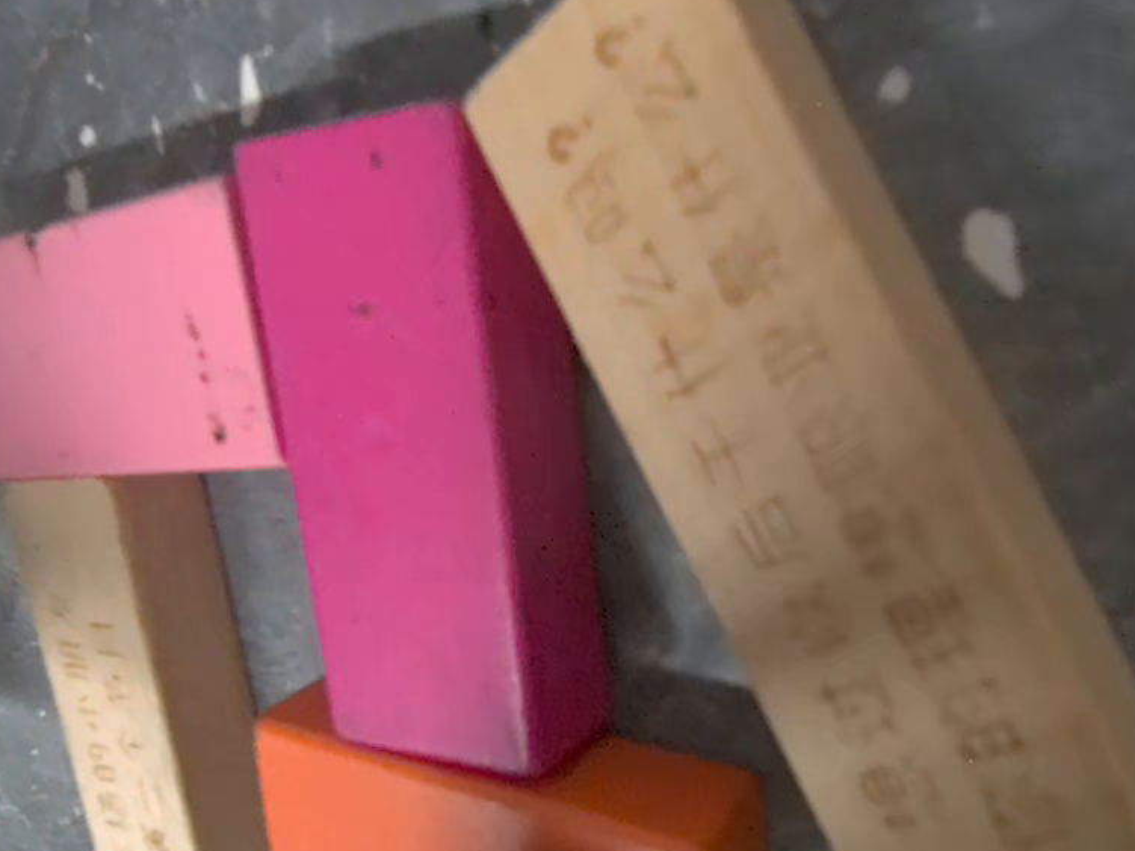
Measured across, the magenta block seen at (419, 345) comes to thirty-one millimetres.
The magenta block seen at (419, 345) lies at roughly ninety-five millimetres from the camera.
